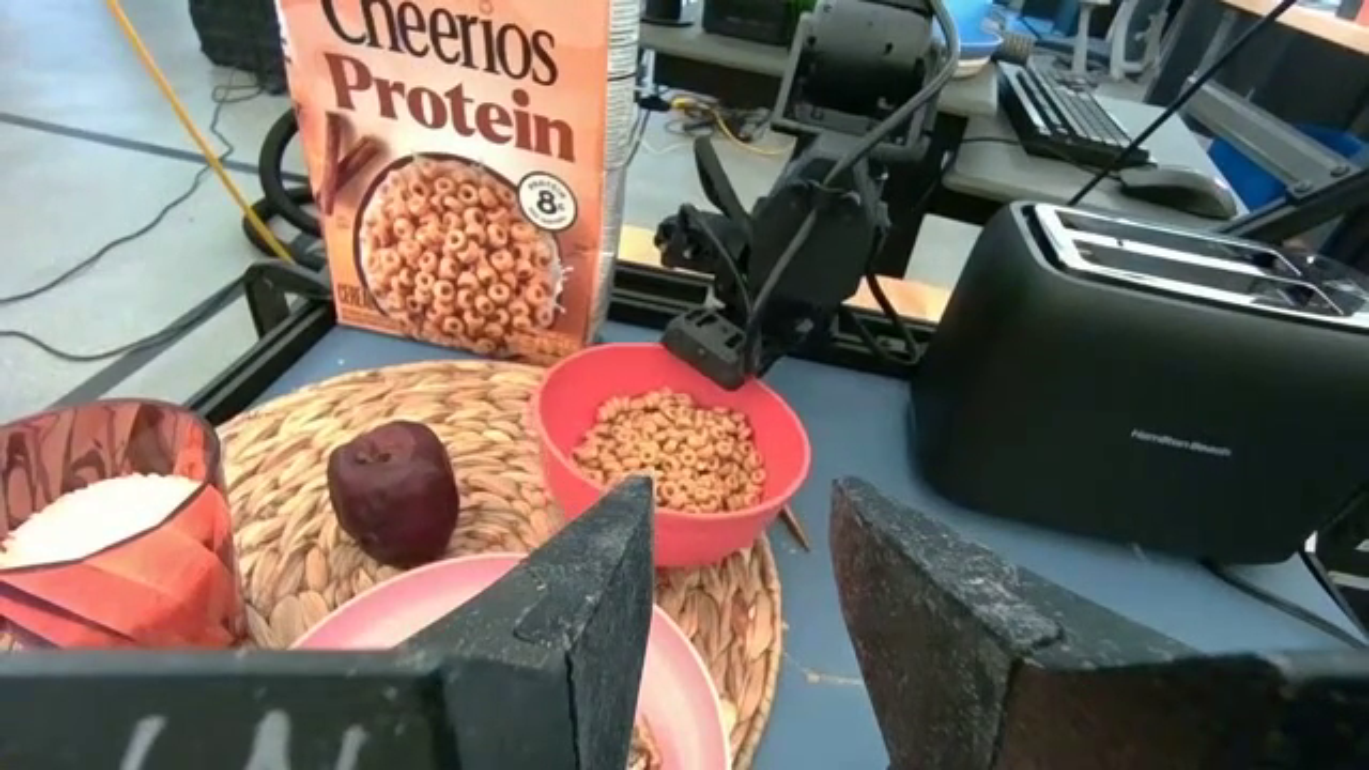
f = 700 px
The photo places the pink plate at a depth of 32.6 cm.
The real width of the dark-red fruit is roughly 5.6 cm.
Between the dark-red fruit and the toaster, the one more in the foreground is the dark-red fruit.
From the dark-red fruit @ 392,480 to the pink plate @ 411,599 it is 5.8 cm.
